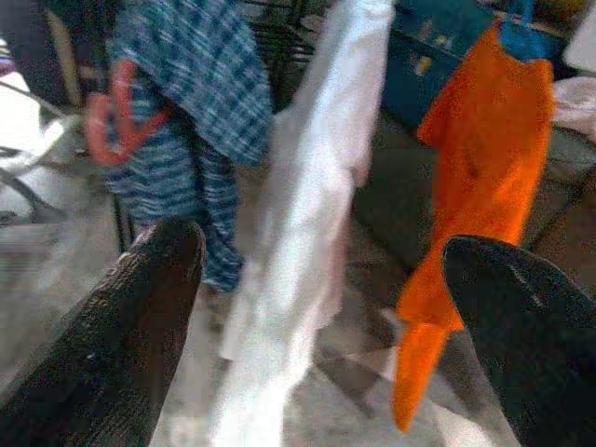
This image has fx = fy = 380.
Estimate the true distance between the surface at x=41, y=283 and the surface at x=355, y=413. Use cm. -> 76.5
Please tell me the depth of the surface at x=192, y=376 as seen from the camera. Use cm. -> 74.4
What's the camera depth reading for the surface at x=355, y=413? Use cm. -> 77.7
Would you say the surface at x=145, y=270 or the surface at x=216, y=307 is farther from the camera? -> surface at x=216, y=307
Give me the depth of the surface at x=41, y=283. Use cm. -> 86.7
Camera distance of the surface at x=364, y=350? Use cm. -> 89.3
